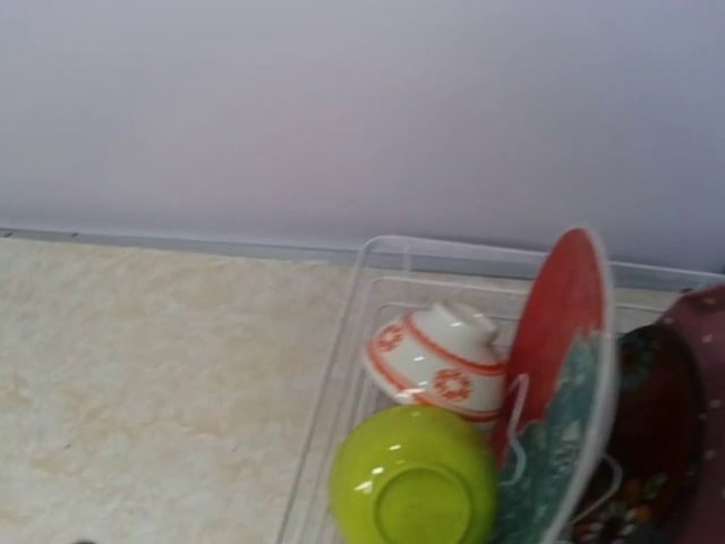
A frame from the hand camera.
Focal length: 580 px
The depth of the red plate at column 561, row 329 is 36.0 centimetres.
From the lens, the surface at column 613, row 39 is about 43.6 centimetres away.
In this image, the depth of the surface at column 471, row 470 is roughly 31.9 centimetres.
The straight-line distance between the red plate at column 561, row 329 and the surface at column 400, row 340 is 10.7 centimetres.
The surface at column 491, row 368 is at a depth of 38.4 centimetres.
